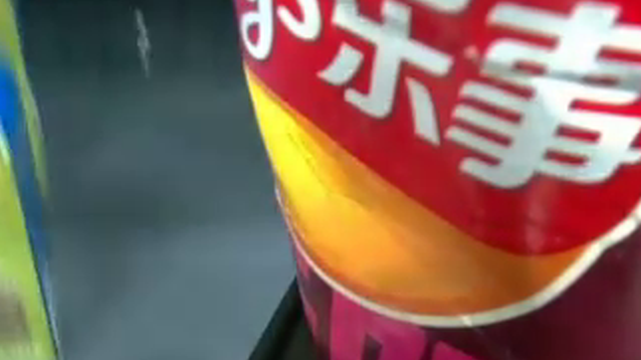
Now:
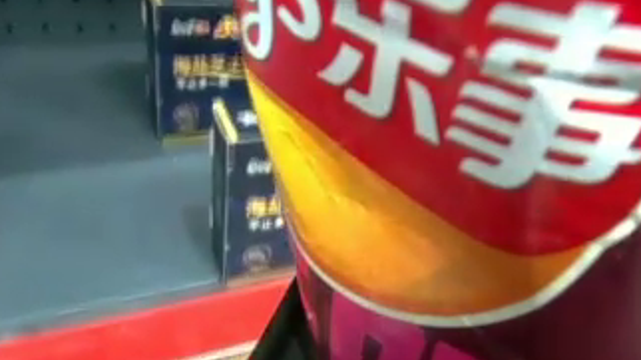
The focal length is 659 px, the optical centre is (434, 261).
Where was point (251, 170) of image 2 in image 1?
hidden
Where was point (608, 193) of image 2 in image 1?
on the gripper
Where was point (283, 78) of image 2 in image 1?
on the gripper
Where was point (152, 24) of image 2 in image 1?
hidden
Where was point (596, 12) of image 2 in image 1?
on the gripper
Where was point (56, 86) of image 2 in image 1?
[214, 129]
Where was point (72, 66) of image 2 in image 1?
[232, 108]
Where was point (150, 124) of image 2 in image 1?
hidden
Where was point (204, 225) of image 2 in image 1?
hidden
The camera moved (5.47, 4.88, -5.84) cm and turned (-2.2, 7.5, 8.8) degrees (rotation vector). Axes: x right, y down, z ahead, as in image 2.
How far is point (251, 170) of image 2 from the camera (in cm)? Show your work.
In image 1: hidden, so can't triangulate
Depth by eye ≈ 33.5 cm
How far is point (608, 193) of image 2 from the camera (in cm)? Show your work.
In image 1: it moves with the camera, so can't triangulate
Depth by eye ≈ 4.8 cm
